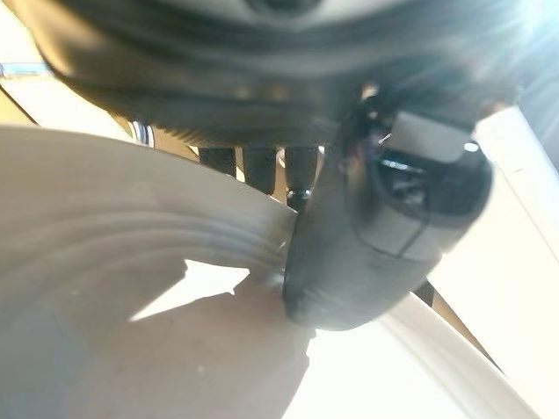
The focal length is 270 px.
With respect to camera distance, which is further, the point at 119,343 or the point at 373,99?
the point at 119,343

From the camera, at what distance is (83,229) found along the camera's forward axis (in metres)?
0.089

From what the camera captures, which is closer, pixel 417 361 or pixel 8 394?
pixel 8 394

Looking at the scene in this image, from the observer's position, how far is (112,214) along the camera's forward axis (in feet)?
0.307

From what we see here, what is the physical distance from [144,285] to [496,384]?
0.515ft

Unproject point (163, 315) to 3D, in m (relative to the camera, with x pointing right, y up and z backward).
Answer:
(-0.040, -0.037, -0.093)

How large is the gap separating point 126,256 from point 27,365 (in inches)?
1.48

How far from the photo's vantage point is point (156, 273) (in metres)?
0.099

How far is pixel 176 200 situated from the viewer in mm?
101

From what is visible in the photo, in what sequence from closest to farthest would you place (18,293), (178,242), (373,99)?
(373,99) < (18,293) < (178,242)

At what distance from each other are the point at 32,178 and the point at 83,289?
36 mm

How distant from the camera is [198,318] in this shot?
9.7 cm

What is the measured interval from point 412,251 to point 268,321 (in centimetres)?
6.8

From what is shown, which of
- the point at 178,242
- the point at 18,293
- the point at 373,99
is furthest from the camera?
the point at 178,242

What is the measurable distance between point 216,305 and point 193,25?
0.287 ft

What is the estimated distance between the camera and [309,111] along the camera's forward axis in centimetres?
6.0

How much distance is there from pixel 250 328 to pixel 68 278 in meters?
0.061

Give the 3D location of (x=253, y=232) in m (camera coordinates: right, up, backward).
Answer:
(-0.011, -0.010, -0.114)

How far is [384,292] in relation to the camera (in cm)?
6.9

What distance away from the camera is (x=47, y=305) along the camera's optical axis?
0.079 m

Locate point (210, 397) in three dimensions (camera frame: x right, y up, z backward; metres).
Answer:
(-0.022, -0.059, -0.083)

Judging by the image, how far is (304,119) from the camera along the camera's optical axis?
2.45 inches

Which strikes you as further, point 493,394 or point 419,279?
point 493,394
